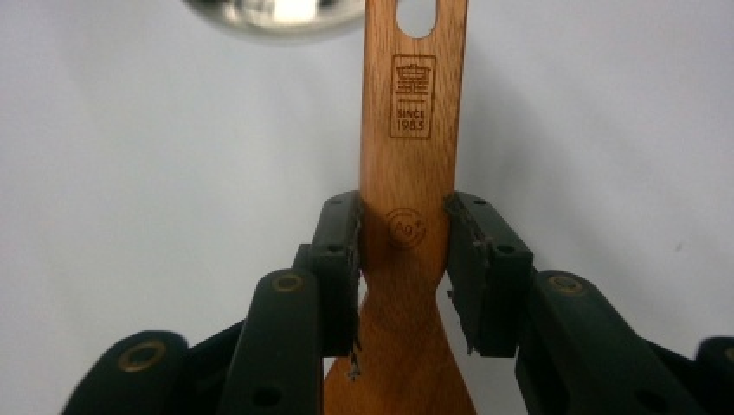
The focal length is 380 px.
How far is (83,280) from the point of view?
0.557 ft

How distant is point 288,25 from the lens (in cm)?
18.4

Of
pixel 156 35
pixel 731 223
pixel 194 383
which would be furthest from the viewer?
pixel 156 35

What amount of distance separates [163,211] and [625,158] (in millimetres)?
209

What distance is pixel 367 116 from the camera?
0.311 ft

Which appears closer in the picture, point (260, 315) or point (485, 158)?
point (260, 315)

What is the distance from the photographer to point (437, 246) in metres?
0.099

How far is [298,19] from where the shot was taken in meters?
0.184

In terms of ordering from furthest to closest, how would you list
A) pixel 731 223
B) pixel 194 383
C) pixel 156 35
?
pixel 156 35 > pixel 731 223 > pixel 194 383

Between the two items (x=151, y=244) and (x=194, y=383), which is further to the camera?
(x=151, y=244)

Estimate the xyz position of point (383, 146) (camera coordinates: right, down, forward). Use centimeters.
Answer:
(0.4, -1.5, 9.5)

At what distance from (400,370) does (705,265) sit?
0.140m

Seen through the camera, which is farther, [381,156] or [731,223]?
[731,223]

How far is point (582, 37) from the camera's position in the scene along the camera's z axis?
17.6cm

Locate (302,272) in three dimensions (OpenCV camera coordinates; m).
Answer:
(-0.013, 0.013, 0.075)

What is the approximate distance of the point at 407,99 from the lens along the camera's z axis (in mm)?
93

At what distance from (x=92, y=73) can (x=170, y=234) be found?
9.8 cm

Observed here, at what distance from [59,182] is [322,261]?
6.94 inches

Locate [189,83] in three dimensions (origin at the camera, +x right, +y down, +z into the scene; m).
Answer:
(-0.088, -0.061, 0.186)

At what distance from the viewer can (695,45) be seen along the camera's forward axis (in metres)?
0.171

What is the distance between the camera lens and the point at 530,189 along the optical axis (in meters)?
0.163

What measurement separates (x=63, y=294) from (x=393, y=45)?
0.182 metres

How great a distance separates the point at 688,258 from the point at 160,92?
9.81 inches
